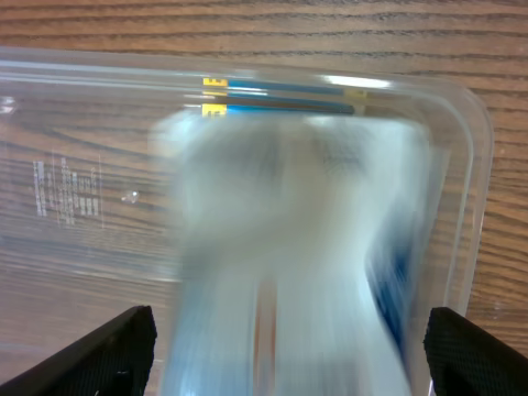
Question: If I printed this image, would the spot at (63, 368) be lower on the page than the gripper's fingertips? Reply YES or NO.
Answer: YES

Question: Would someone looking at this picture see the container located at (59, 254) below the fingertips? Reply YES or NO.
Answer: NO

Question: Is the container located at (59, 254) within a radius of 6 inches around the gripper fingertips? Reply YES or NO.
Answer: NO

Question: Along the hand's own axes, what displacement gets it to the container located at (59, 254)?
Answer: 5.8 inches to the left, 2.3 inches down, 4.8 inches forward

